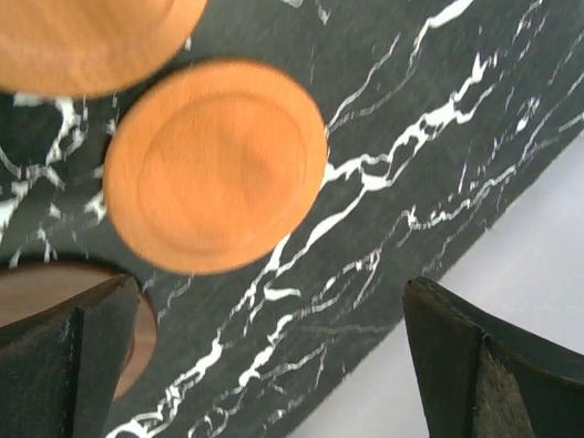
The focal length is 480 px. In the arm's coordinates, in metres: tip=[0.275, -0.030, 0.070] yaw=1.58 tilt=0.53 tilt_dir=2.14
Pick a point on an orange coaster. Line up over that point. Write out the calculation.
Orange coaster: at (217, 151)
Where the gripper would land: (209, 203)
Offset right in the image ≈ 0.005 m
Offset up in the image ≈ 0.022 m
Image right, in the arm's axes = (cos(yaw), sin(yaw)) = (cos(1.58), sin(1.58)) = (-0.009, 1.000)
Image up, in the arm's axes = (-sin(yaw), cos(yaw)) = (-1.000, -0.009)
Move = offset right · image right + offset up · image up = 0.005 · (-0.009, 1.000) + 0.022 · (-1.000, -0.009) = (-0.022, 0.005) m
Target = tip + move = (0.275, -0.030) + (-0.022, 0.005) = (0.253, -0.025) m
Distance to move = √((-0.022)² + 0.005²) = 0.023 m
Lined up already (within 0.02 m)? 0.023 ≥ 0.02, so no
